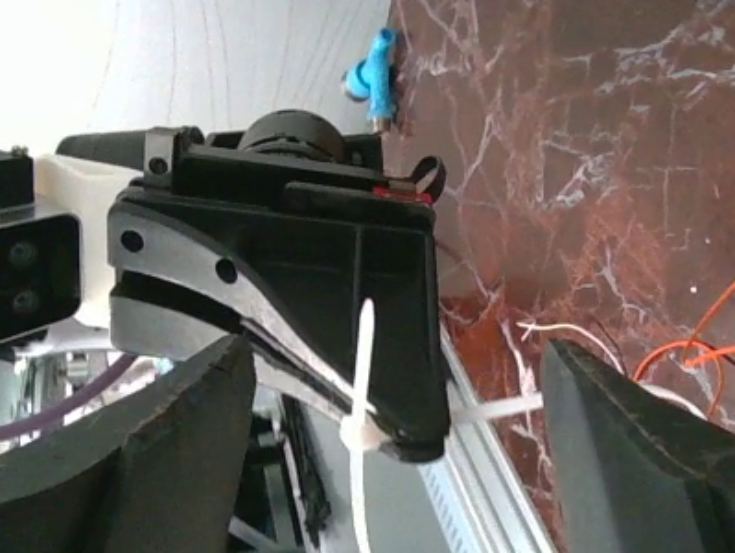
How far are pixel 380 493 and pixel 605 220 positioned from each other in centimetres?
45.3

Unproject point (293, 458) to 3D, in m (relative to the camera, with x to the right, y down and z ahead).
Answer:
(-0.107, 0.265, 1.068)

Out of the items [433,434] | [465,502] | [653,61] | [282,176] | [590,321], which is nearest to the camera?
[433,434]

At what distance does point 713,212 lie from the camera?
33.1cm

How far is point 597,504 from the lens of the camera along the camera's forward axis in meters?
0.108

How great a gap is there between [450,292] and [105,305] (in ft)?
1.283

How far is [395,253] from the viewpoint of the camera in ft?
0.756

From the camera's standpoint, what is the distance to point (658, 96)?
367mm

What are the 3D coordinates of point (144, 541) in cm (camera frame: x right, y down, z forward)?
(-2.7, 3.3, 9.0)

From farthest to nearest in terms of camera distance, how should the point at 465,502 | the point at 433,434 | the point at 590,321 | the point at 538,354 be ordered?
the point at 465,502, the point at 538,354, the point at 590,321, the point at 433,434

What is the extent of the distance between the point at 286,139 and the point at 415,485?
1.497 ft

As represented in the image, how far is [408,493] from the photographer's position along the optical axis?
686 millimetres

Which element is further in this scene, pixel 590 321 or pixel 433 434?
pixel 590 321

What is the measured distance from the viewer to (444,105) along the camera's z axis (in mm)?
628

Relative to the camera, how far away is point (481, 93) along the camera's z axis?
561 millimetres

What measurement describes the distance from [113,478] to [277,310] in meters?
0.119

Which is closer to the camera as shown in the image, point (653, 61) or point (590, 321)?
point (653, 61)

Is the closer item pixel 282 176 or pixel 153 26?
pixel 282 176

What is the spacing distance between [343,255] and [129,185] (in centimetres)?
7.4

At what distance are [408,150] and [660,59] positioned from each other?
363 millimetres

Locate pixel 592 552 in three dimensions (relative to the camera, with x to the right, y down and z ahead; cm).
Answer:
(3.5, 4.3, 11.2)

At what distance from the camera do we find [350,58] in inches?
32.99

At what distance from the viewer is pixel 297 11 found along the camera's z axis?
79.1 cm
